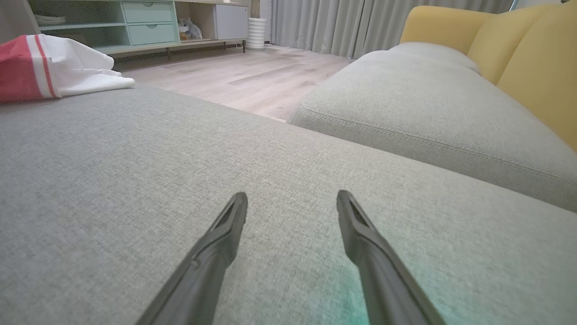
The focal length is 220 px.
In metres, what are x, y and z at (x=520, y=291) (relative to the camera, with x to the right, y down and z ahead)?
(0.117, 0.056, 0.105)

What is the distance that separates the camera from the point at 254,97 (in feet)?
4.81

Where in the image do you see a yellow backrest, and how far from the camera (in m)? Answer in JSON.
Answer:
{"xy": [518, 54], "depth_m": 0.915}

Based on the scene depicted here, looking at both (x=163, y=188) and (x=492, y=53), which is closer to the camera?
(x=163, y=188)

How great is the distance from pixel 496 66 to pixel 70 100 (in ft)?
5.38

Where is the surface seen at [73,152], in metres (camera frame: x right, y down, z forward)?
(-0.167, -0.022, 0.166)

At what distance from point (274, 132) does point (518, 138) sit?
16.92 inches

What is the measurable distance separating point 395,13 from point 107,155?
11.802 ft

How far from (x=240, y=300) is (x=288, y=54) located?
10.954 ft

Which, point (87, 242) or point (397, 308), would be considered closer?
point (397, 308)

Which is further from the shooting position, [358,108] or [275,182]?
[358,108]

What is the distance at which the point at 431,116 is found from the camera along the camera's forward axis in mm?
398

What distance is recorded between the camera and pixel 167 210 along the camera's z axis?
0.13 meters

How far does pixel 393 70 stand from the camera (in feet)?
2.10

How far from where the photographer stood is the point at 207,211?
127 millimetres

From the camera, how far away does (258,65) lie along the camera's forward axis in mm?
2248

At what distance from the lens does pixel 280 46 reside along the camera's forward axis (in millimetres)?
3526

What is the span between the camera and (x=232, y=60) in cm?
232.1
